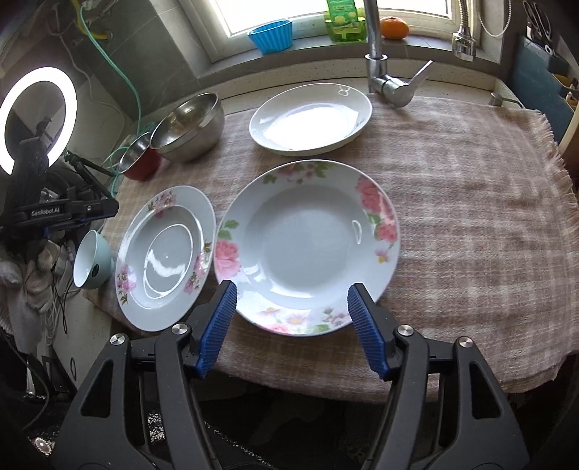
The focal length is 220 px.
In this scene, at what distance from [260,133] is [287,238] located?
166mm

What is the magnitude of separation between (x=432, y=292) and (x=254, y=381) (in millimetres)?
197

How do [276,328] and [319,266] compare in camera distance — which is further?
[319,266]

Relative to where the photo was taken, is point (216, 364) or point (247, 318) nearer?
point (247, 318)

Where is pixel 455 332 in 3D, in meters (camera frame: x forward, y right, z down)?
(0.153, 0.158, 0.099)

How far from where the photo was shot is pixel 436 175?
22.3 cm

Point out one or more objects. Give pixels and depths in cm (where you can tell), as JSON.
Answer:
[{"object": "red-sided steel bowl", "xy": [138, 163], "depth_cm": 33.7}, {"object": "plain white plate", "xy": [311, 119], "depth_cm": 32.1}, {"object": "large steel bowl", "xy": [188, 127]}, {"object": "ring light", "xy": [36, 116]}, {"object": "rose-patterned plate", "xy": [304, 242], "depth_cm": 23.1}, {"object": "tap", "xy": [376, 47], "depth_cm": 24.0}]

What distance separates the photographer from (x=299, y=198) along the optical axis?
247 millimetres

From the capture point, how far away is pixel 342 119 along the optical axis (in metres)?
0.302

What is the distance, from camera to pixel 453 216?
19.9 cm

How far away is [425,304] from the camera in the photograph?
17.4cm

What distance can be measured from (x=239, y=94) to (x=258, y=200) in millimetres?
424

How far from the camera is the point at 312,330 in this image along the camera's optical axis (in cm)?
16.2

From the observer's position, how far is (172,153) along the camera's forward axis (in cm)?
30.3

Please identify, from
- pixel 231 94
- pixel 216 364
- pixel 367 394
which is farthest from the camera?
pixel 231 94

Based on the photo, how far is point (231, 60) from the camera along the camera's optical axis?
470mm

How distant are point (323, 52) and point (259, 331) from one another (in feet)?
1.766

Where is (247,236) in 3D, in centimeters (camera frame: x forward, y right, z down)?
(23.9, -4.6, 0.8)
